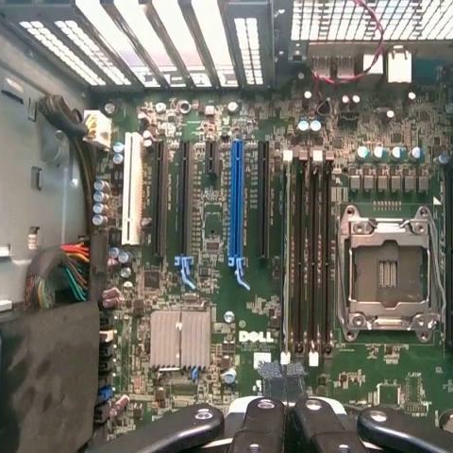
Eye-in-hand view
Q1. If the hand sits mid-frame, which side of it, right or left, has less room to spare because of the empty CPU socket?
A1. right

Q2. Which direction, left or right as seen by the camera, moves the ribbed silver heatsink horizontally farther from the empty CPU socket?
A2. left

